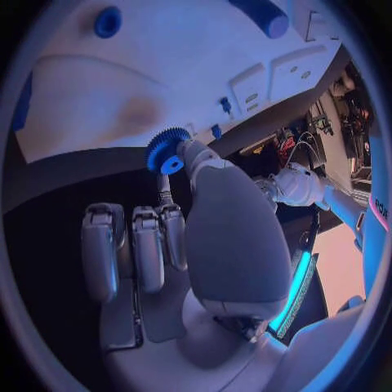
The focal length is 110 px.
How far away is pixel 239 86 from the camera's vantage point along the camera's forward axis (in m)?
0.121

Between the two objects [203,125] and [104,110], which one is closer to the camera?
[104,110]

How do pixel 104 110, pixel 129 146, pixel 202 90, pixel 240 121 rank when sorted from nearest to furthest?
pixel 104 110 → pixel 202 90 → pixel 129 146 → pixel 240 121

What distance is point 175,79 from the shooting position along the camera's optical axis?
8.9 cm

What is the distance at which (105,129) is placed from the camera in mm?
104

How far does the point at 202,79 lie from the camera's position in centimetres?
10.2

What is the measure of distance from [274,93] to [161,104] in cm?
21.7

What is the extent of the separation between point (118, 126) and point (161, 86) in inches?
2.73

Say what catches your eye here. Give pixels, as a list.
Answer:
- blue toothed gear (166, 150)

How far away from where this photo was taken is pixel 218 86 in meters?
0.122

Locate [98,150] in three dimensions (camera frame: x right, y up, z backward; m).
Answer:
(-0.152, 0.058, -0.135)

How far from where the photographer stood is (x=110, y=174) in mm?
230

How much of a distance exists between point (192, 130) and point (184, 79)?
0.121 m

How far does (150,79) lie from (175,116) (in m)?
0.077

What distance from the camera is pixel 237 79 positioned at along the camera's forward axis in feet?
0.364

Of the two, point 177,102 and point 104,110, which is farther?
point 177,102

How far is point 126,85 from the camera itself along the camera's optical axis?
71 mm

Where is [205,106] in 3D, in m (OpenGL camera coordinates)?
(0.020, 0.115, -0.157)
